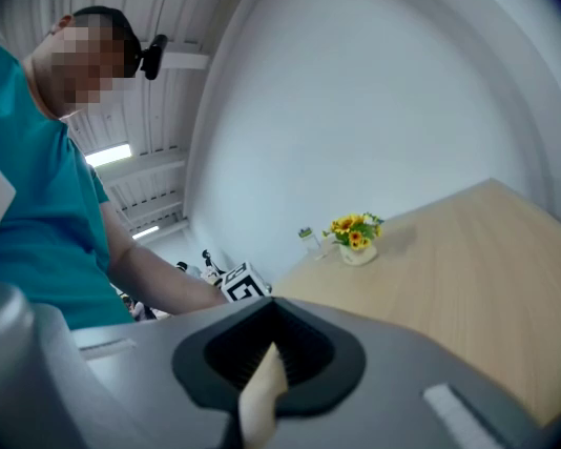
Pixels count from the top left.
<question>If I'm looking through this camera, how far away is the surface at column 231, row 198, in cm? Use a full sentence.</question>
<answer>The camera sees the surface at column 231, row 198 at a depth of 189 centimetres.</answer>
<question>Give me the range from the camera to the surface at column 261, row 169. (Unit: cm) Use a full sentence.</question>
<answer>From where the picture was taken, the surface at column 261, row 169 is about 134 centimetres away.</answer>
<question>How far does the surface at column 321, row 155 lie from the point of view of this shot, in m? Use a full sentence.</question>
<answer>The surface at column 321, row 155 sits 0.90 metres from the camera.</answer>
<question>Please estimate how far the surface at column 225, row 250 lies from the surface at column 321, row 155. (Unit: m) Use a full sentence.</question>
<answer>The estimated distance from the surface at column 321, row 155 to the surface at column 225, row 250 is 2.53 metres.</answer>
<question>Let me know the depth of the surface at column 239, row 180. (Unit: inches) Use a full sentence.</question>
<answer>Seen from the camera, the surface at column 239, row 180 lies at a depth of 64 inches.</answer>
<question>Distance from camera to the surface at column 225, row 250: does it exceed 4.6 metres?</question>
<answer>no</answer>
